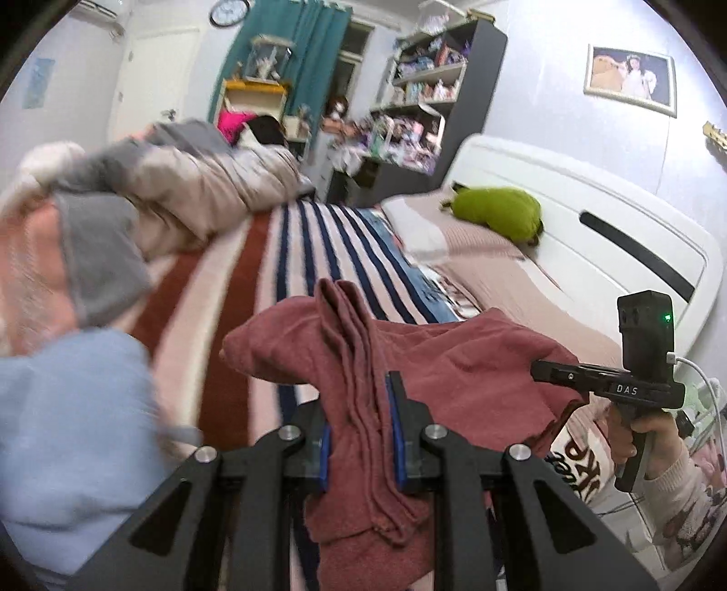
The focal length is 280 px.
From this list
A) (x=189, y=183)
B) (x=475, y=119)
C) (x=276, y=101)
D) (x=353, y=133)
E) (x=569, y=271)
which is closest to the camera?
(x=189, y=183)

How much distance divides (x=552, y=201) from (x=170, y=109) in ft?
10.81

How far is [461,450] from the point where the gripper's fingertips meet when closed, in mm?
66

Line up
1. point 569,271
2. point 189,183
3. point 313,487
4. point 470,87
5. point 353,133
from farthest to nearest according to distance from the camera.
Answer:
1. point 353,133
2. point 470,87
3. point 569,271
4. point 189,183
5. point 313,487

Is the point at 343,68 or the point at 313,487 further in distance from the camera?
the point at 343,68

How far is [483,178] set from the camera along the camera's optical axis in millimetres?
1237

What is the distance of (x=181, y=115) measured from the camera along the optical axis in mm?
1901

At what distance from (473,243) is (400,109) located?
1792 mm

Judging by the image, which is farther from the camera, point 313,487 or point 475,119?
point 475,119

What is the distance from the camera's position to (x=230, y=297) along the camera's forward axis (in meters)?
0.51

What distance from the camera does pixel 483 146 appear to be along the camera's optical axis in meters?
1.23

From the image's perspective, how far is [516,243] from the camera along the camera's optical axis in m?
0.95

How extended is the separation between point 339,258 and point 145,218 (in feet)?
1.80

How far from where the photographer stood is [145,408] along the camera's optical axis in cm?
14.1

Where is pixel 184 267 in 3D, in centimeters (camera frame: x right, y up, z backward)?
(-39.9, 8.9, -54.2)

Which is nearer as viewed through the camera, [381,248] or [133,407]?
[133,407]

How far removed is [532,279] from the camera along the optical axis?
0.81 metres

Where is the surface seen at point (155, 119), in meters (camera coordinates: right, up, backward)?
(-2.133, 1.947, -1.803)

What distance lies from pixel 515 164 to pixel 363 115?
211.9 centimetres

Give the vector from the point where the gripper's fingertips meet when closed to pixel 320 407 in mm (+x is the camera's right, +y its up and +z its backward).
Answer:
(-15, -4, 30)

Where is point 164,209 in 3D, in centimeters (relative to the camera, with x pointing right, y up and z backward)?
(-45.8, 22.7, -50.7)

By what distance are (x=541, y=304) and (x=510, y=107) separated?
1286 mm

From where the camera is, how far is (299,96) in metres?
2.11

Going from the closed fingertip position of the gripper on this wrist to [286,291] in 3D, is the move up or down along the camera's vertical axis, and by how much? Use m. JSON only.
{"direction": "up", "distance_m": 0.066}

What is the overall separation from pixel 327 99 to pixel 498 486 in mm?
3144

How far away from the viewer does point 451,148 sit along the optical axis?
141.4cm

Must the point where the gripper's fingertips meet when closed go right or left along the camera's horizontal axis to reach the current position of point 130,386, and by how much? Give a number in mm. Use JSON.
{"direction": "left", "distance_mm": 164}
